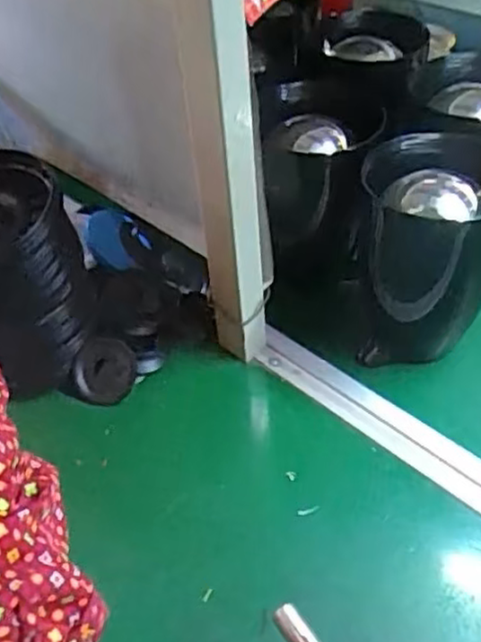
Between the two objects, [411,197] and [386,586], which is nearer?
[386,586]

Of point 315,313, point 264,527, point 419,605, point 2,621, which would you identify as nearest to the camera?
point 2,621

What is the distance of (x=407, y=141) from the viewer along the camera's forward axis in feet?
2.08

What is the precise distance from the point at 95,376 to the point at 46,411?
0.06 m

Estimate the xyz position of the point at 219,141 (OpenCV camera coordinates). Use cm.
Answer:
(-1.6, -13.7, 55.0)

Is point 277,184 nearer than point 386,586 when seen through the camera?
No

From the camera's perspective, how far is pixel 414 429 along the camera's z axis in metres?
0.62

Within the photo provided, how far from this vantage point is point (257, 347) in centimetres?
69.9

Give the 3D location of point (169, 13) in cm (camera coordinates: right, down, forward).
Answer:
(-5.4, -23.1, 54.3)

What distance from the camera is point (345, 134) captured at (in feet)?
2.21

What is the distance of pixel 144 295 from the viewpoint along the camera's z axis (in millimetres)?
730

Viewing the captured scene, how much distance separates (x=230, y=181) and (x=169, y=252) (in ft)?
0.71

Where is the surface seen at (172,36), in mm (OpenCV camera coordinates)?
(-53, -221, 561)

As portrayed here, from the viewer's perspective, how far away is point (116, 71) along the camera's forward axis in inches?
27.19

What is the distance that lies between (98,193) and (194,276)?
15.5cm

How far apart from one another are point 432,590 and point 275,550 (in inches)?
4.78

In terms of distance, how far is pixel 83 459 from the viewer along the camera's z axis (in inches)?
24.75

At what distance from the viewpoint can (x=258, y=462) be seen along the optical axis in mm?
612

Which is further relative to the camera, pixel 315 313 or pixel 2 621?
pixel 315 313

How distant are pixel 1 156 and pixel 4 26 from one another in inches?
9.55

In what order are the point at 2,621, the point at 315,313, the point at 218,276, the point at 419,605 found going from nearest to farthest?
the point at 2,621, the point at 419,605, the point at 218,276, the point at 315,313

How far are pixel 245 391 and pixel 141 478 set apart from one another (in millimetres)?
127

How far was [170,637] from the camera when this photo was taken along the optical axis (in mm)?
502
